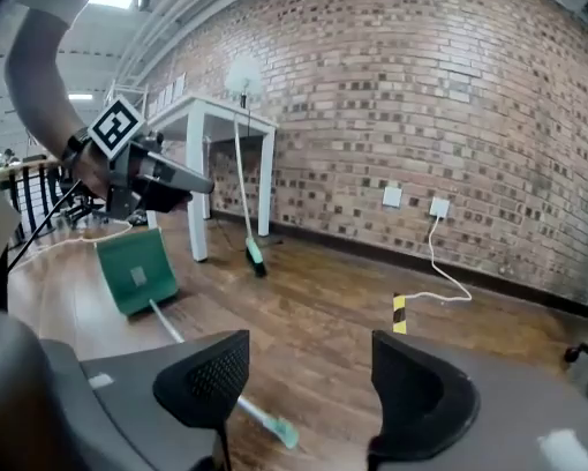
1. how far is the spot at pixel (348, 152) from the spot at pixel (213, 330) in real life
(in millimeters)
1043 mm
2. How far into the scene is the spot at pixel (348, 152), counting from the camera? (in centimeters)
92.5 cm
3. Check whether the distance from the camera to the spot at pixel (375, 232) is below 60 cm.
nope
